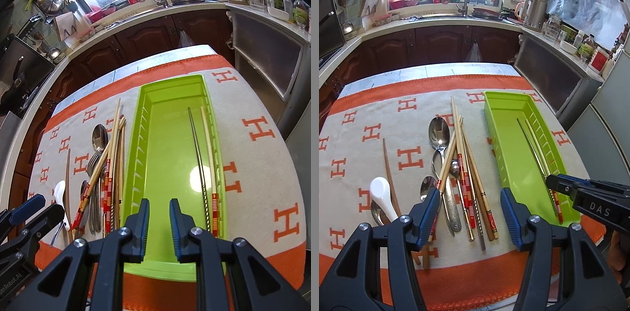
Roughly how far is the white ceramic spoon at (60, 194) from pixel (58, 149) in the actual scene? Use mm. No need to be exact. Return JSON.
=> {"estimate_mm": 160}
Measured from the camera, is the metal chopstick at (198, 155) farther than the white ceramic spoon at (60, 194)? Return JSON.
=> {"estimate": false}
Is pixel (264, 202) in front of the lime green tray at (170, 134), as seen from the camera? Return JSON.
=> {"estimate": true}
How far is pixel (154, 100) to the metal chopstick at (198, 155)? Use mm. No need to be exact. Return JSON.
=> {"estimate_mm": 150}
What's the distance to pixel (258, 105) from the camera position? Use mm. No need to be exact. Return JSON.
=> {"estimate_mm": 210}
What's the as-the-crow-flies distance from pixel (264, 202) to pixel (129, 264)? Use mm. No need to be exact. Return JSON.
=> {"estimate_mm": 194}
